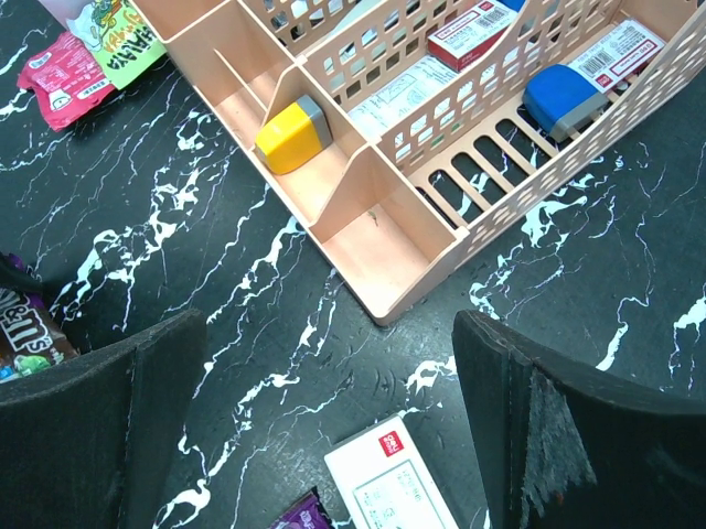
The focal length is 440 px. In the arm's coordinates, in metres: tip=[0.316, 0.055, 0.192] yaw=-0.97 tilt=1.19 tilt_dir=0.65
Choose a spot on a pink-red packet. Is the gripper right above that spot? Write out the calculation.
Pink-red packet: pixel (64, 76)
Where the gripper would land: (368, 365)
Offset right in the picture ~ -0.281 m
Offset up in the picture ~ 0.270 m
Picture right, in the arm's axes = (cos(yaw), sin(yaw)) = (cos(-0.97), sin(-0.97)) = (0.565, -0.825)
Picture up, in the arm's axes = (-sin(yaw), cos(yaw)) = (0.825, 0.565)
Move = offset right * picture right + offset up * picture up = -0.281 * (0.565, -0.825) + 0.270 * (0.825, 0.565) = (0.064, 0.384) m
Goal = tip + move = (0.316, 0.055) + (0.064, 0.384) = (0.380, 0.439) m
Distance to move = sqrt(0.064**2 + 0.384**2) = 0.389 m
Lined up (within 0.02 m)? 0.389 >= 0.02, so no
